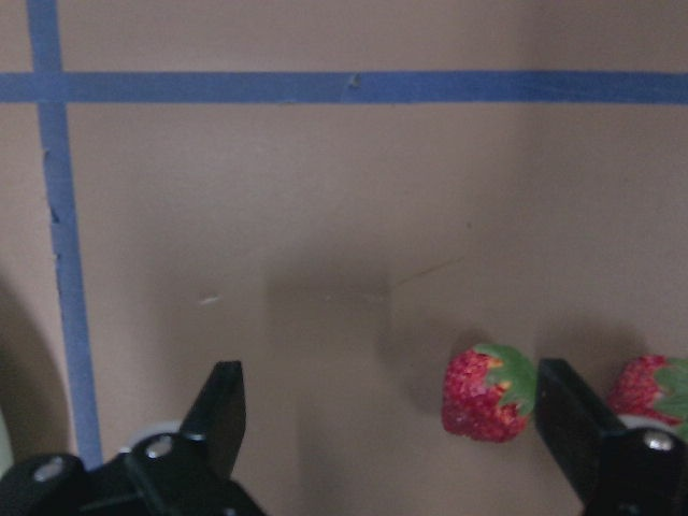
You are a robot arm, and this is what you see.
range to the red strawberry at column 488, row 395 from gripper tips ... 1.2 in
